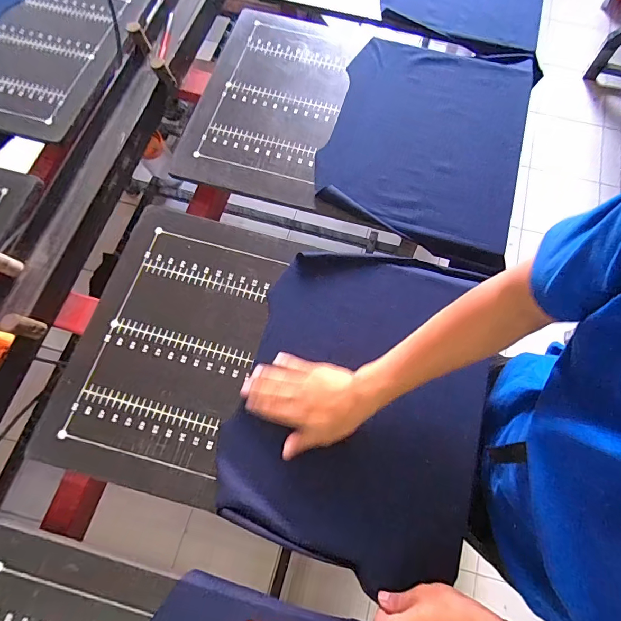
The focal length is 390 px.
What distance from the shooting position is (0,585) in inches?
22.89

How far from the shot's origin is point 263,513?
0.558 metres

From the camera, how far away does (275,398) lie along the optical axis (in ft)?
1.876

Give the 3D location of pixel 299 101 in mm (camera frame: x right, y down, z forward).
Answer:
(-18, -402, 722)

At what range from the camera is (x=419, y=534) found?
556 millimetres

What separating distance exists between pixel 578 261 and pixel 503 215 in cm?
33.9

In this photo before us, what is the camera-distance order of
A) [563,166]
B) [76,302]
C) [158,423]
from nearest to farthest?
1. [158,423]
2. [76,302]
3. [563,166]

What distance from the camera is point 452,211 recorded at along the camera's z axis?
0.636m

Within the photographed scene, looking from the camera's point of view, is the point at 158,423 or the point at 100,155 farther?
the point at 100,155

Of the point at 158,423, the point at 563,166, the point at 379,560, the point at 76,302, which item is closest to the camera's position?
the point at 379,560

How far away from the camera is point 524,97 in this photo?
27.03 inches

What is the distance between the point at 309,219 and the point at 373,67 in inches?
14.70

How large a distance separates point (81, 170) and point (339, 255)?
477mm

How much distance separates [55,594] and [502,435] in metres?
0.607

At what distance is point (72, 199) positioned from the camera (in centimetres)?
72.0

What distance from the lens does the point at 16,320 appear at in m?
0.608

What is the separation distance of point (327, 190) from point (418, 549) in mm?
557

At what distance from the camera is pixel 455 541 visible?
1.814ft

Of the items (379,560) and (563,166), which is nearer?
(379,560)

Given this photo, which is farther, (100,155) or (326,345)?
(100,155)

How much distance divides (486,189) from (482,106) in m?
0.186

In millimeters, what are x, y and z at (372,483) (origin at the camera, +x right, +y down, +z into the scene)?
(95, 245, 584)

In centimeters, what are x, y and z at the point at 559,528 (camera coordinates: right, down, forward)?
(24.9, 21.3, 37.8)
